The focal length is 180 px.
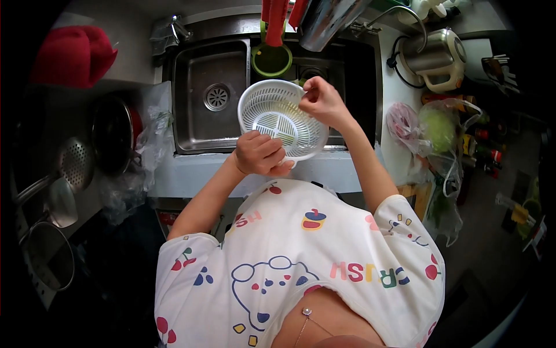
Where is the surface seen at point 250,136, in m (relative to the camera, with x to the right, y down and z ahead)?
(-0.057, -0.066, 0.310)

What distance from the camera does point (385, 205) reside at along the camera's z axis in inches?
12.74

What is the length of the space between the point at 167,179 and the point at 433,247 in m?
0.692

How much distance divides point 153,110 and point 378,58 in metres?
0.700

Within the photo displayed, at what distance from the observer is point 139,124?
415 mm

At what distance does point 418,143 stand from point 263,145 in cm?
38.9

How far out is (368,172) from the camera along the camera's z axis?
1.129 feet

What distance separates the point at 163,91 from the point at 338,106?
1.637 ft

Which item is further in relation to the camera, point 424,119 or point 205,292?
point 424,119

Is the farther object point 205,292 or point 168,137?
point 168,137

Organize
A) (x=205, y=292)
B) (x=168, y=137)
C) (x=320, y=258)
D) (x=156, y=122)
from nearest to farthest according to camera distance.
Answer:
(x=205, y=292) → (x=320, y=258) → (x=156, y=122) → (x=168, y=137)

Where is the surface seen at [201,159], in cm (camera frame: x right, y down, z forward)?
(-23.6, -3.9, 48.2)

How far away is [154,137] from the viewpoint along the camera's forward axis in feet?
1.266

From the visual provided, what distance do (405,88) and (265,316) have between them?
70.1 centimetres

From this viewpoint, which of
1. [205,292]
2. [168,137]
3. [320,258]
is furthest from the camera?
[168,137]

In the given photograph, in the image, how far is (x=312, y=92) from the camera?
0.362 meters

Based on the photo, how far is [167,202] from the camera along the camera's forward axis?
716 millimetres

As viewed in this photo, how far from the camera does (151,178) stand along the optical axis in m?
0.414

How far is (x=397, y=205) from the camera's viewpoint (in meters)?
0.297

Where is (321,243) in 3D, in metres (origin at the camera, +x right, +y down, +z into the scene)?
(0.059, 0.106, 0.254)

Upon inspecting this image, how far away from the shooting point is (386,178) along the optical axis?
0.337m

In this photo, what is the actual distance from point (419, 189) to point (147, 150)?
0.936 meters
